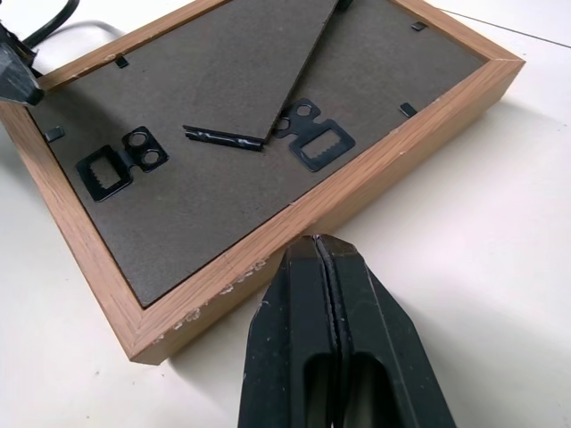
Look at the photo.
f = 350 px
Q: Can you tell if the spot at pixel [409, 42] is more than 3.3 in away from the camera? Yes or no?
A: yes
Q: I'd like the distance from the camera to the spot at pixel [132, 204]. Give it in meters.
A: 0.111 m
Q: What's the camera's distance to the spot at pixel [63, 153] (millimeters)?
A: 126 mm
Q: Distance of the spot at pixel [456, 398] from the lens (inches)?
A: 3.8 in
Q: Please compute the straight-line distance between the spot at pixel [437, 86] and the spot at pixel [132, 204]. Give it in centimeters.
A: 11.5 cm
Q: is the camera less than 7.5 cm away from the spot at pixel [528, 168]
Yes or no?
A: no
